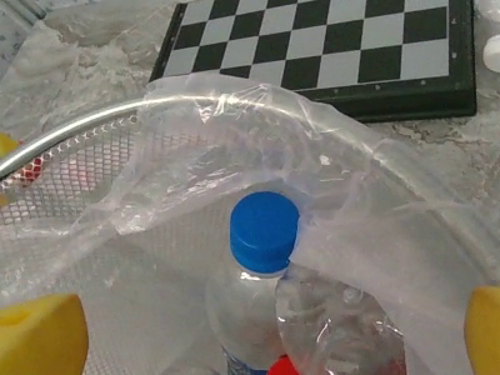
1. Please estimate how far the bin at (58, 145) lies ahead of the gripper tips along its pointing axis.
Estimated 11.2 cm.
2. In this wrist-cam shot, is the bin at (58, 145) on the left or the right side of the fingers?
Left for the bin at (58, 145).
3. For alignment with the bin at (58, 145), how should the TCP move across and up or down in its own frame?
Go 9.0 cm left and 2.1 cm down.
